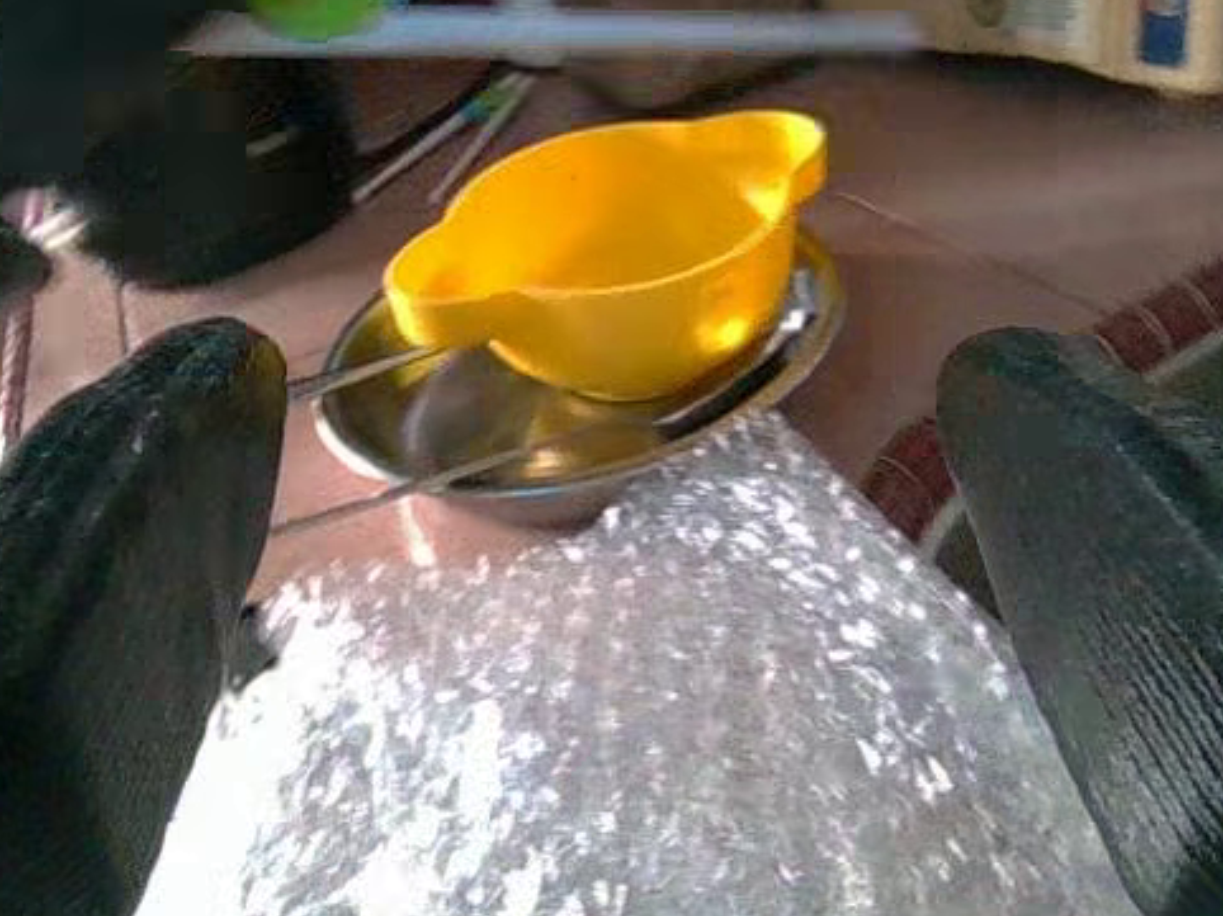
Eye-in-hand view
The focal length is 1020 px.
Operator: What width must the gripper clear to close on the yellow bowl, in millimetres?
Robot: 115
Operator: Out of the yellow bowl and the bubble wrap, which is closer in?
Robot: bubble wrap
